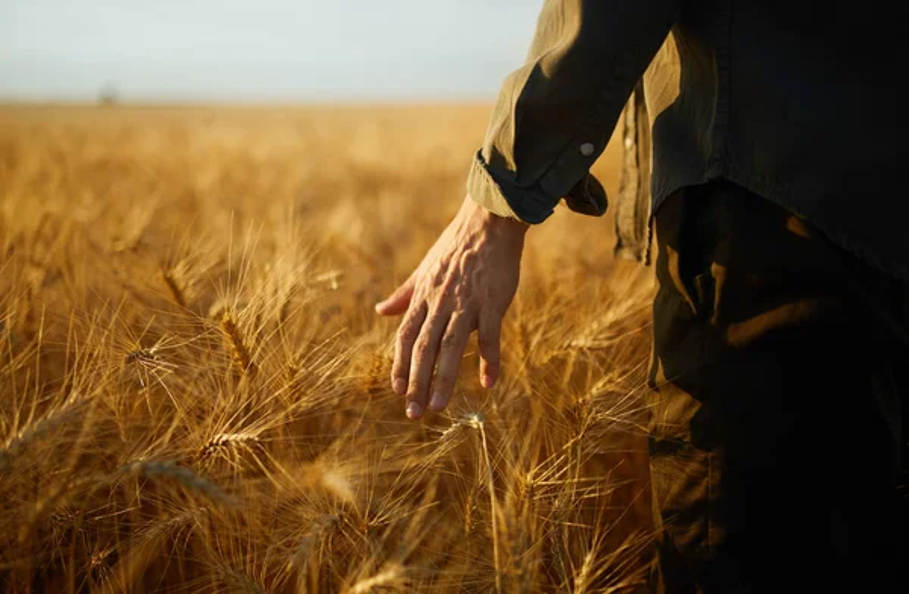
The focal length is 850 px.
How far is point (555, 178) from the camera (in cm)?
71.7
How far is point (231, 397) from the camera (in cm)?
82.3
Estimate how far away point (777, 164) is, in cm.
67.2
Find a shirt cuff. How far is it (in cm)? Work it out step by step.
Location: (531, 197)
Endpoints: (467, 188), (606, 205)
Apparent size = √((606 − 467)² + (205 − 188)²) = 140 px
Real size ≈ 11.8 cm
Depth = focal length × real size / apparent size = 850 × 11.8 / 140 = 71.6 cm
